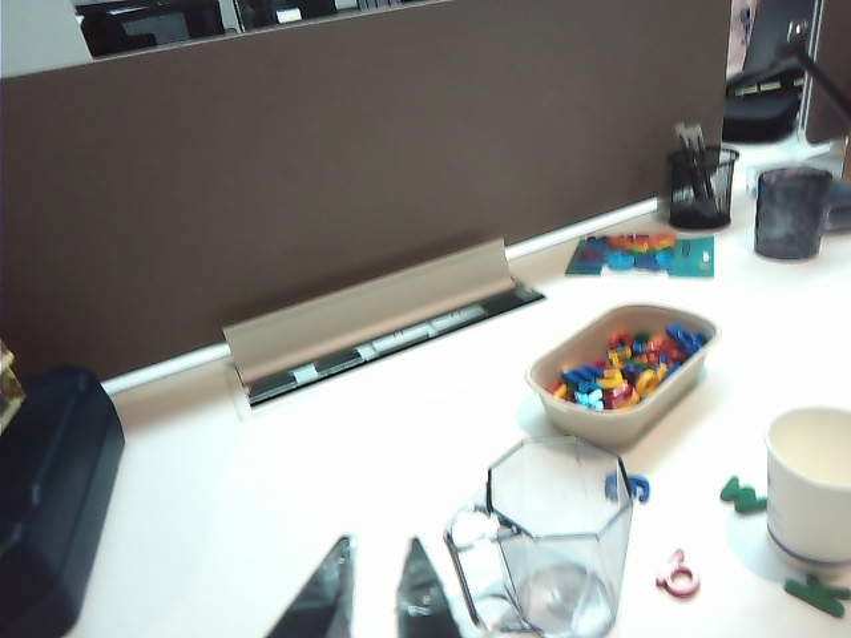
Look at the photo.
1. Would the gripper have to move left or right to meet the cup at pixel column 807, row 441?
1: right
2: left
1
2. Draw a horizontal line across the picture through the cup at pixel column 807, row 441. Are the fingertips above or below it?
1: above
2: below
2
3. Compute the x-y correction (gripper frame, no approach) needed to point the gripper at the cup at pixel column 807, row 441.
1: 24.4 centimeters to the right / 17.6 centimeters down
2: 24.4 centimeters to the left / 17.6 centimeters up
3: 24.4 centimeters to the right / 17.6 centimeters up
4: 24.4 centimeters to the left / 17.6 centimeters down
1
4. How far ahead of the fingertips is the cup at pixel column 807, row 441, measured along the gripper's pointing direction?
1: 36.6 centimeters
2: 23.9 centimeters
2
